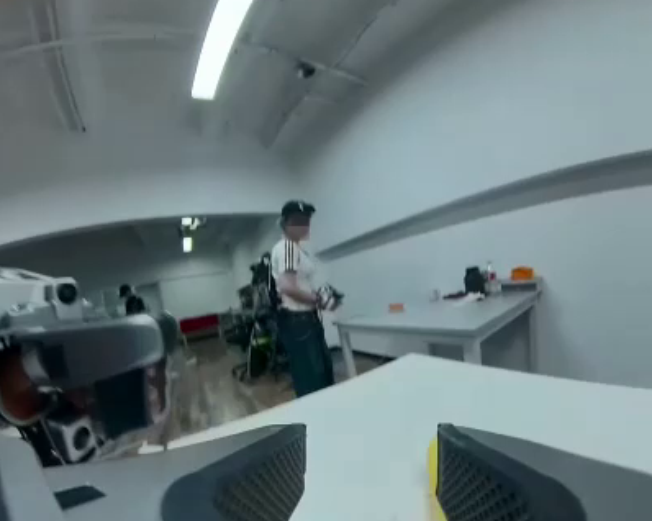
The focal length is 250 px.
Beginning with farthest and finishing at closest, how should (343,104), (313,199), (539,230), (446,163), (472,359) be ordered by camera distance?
(313,199), (343,104), (446,163), (539,230), (472,359)

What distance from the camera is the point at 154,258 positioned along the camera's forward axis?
5196mm

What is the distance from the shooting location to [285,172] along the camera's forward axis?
3.417 metres

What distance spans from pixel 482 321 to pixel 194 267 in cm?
574.2

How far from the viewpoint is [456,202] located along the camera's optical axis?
161.3 cm

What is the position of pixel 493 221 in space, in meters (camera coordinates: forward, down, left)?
(1.456, -0.298, -1.119)

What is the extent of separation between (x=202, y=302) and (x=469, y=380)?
223.91 inches

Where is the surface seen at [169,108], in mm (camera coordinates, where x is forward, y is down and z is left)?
(2586, -1813, 1859)

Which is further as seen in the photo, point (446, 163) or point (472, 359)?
point (446, 163)

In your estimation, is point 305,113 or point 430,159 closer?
point 430,159

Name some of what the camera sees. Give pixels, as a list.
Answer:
- corn cob (441,515)

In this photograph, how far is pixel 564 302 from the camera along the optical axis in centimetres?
106.3

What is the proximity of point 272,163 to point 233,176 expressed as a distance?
0.574 m

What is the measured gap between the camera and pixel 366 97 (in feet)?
7.379

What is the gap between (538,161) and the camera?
1101mm

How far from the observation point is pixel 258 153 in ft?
10.698

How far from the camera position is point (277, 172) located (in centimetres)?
335.7

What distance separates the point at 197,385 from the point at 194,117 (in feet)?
10.631
